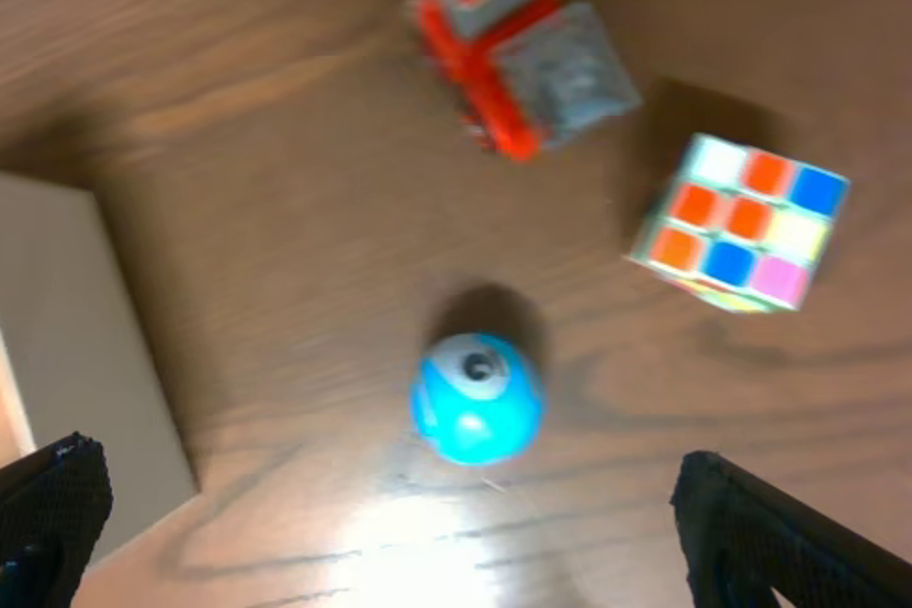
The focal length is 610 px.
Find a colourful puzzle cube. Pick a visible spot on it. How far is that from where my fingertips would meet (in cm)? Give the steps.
Where the fingertips would meet: at (384, 492), depth ≈ 9.5 cm
Colourful puzzle cube: at (737, 228), depth ≈ 23.4 cm
Forward = object depth − fingertip depth = 23.4 − 9.5 = 13.9 cm
Right of the fingertips ≈ 13.7 cm
Down from the fingertips ≈ -5.1 cm
Total distance = √(forward² + right² + down²) = √(13.9² + 13.7² + (-5.1)²) = 20.2 cm
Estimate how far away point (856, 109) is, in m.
0.278
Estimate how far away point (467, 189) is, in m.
0.312
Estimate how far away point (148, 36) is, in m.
0.349
